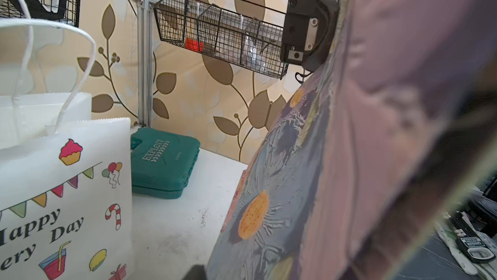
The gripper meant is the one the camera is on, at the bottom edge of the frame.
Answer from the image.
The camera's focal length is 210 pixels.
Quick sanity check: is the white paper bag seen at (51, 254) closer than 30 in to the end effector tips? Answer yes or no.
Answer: Yes.
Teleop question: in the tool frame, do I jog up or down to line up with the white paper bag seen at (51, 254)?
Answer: Down.
